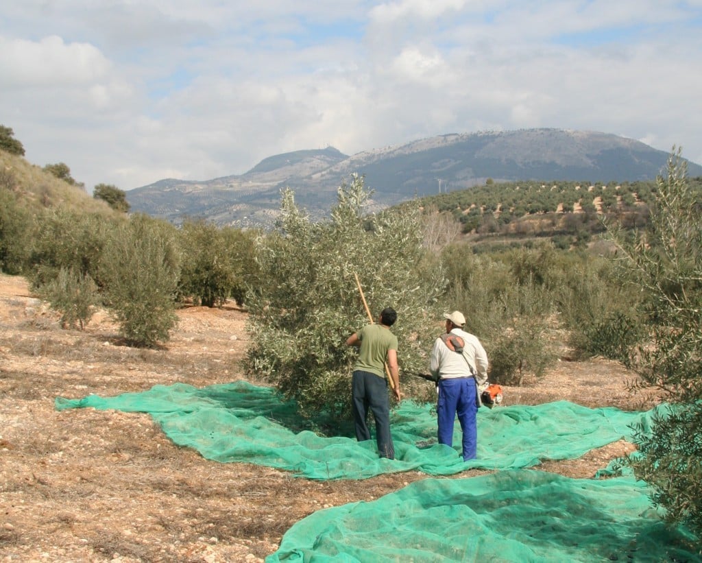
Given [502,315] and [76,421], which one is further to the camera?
[502,315]

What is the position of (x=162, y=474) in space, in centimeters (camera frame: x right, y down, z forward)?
(-191, 195, 694)

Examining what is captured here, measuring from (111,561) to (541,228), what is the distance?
162 ft

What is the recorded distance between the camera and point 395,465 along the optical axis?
7.47 m

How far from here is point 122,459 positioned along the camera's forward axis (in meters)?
7.50

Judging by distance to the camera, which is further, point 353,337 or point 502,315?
point 502,315

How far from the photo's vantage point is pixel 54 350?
13.1m

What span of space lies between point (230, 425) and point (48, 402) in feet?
8.56

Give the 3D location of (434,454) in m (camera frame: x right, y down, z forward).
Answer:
(0.96, 1.99, 7.89)

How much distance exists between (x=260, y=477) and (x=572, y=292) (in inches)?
630

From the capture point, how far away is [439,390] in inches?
320

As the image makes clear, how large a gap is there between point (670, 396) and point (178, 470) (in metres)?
4.88

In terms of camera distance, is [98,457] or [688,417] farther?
[98,457]

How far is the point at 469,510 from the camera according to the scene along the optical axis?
5.41m

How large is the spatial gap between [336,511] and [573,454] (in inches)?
157

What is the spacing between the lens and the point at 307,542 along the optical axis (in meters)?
5.18

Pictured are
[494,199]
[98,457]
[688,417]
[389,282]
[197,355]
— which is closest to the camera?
[688,417]

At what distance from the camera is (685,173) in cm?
470

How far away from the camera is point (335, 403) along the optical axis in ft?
30.1

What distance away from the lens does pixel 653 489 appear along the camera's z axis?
5.84m

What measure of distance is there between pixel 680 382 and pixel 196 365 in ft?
36.4

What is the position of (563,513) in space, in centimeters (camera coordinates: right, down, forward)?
(173, 189, 560)

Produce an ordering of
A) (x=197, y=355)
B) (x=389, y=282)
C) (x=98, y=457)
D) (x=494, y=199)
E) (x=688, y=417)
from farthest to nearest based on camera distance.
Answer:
(x=494, y=199) → (x=197, y=355) → (x=389, y=282) → (x=98, y=457) → (x=688, y=417)
